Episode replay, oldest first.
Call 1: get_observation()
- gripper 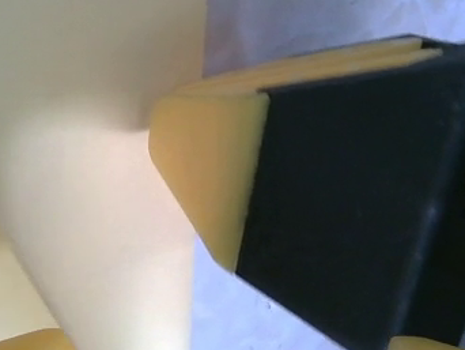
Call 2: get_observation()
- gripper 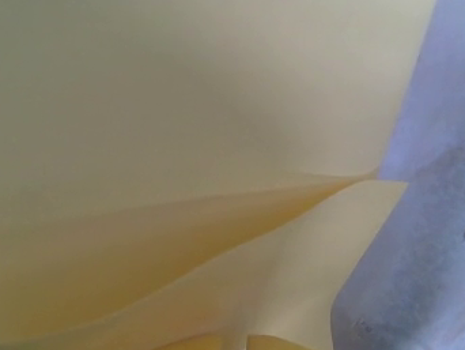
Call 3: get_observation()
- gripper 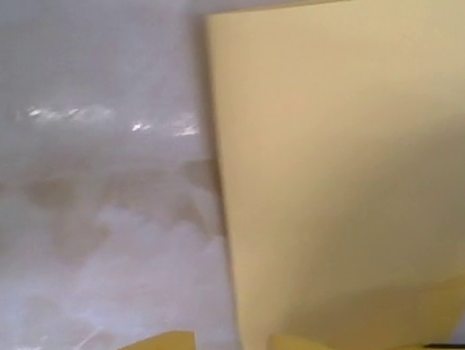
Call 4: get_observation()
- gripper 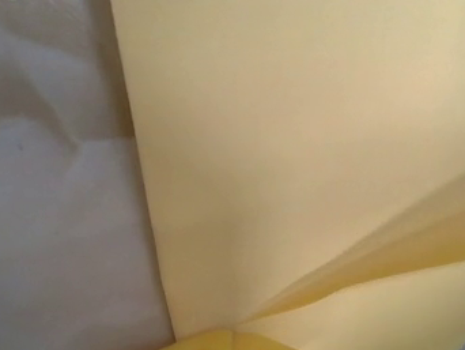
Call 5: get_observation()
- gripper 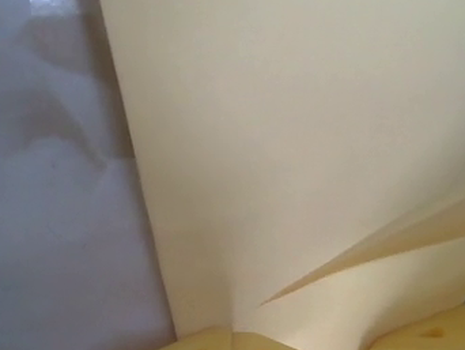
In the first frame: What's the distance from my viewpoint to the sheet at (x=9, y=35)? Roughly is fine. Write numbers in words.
Ten centimetres

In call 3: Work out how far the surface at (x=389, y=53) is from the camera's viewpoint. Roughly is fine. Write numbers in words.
Sixteen centimetres

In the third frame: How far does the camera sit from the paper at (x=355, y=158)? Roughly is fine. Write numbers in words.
Sixteen centimetres

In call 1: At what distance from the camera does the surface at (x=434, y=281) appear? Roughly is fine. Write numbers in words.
Nine centimetres

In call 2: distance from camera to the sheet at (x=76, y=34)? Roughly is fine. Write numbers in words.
Five centimetres

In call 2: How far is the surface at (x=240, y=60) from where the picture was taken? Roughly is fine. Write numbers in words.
Seven centimetres

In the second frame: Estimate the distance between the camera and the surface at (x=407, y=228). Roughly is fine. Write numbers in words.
Thirteen centimetres

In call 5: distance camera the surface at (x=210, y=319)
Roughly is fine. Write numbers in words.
Nine centimetres

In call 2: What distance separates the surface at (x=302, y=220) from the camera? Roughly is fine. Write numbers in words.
Ten centimetres

